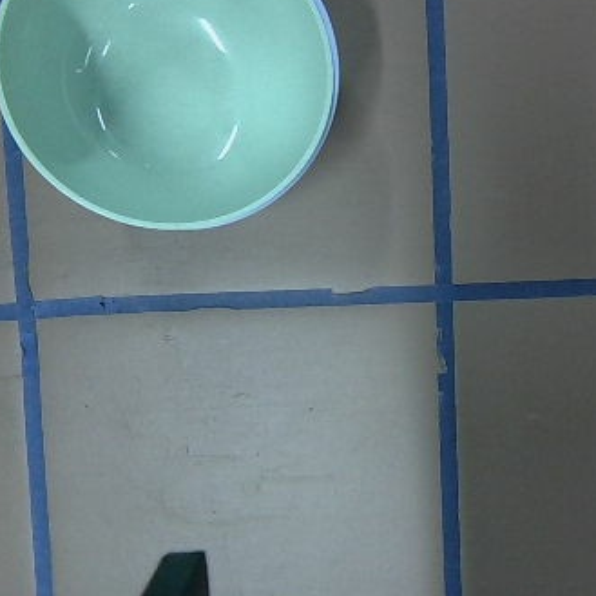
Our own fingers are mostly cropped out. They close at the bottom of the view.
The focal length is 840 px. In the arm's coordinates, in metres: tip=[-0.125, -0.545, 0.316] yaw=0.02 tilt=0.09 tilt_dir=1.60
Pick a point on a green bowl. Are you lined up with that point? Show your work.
Green bowl: at (165, 46)
Where the gripper would land: (421, 350)
Offset right in the picture ~ -0.138 m
Offset up in the picture ~ 0.174 m
Picture right, in the arm's axes = (cos(yaw), sin(yaw)) = (cos(0.02), sin(0.02)) = (1.000, 0.020)
Picture up, in the arm's axes = (-sin(yaw), cos(yaw)) = (-0.020, 1.000)
Move = offset right * picture right + offset up * picture up = -0.138 * (1.000, 0.020) + 0.174 * (-0.020, 1.000) = (-0.141, 0.171) m
Goal = tip + move = (-0.125, -0.545) + (-0.141, 0.171) = (-0.266, -0.374) m
Length of the move = sqrt((-0.141)**2 + 0.171**2) = 0.222 m
Lined up (within 0.02 m)? 0.222 >= 0.02, so no
